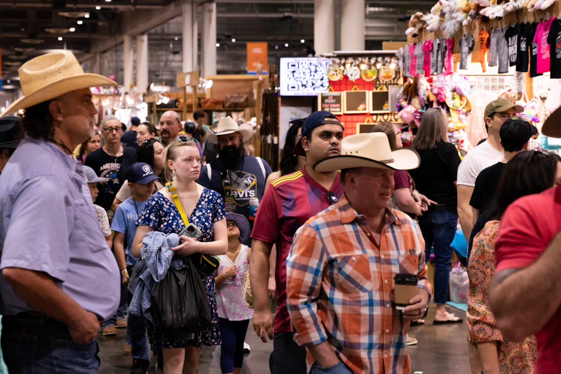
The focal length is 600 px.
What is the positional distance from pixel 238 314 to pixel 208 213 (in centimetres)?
80

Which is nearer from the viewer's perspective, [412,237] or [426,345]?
[412,237]

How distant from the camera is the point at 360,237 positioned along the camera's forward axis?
214 cm

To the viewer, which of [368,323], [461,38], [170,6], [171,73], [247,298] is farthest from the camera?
[171,73]

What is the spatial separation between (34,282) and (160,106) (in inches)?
567

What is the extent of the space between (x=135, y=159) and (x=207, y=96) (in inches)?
373

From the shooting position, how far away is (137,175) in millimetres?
4496

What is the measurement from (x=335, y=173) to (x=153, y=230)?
1212mm

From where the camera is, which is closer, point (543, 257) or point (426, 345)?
point (543, 257)

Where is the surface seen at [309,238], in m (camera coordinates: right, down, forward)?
(0.10, 0.18, 2.14)

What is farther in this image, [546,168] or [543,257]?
[546,168]

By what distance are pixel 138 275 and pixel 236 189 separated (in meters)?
1.54

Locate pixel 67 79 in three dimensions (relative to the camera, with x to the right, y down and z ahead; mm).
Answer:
(-719, -362, 2022)

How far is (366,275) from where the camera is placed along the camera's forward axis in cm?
209

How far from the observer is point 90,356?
2.02 metres

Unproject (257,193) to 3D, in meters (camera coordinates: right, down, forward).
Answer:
(-0.19, 0.05, 4.94)

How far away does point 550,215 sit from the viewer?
1256 millimetres

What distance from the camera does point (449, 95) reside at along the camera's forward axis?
713 cm

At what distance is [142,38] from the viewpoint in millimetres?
24159

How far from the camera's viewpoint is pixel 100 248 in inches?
78.8

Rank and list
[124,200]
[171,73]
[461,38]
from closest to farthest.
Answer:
[124,200]
[461,38]
[171,73]

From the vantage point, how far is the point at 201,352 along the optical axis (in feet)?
17.2

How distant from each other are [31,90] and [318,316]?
1.26 meters
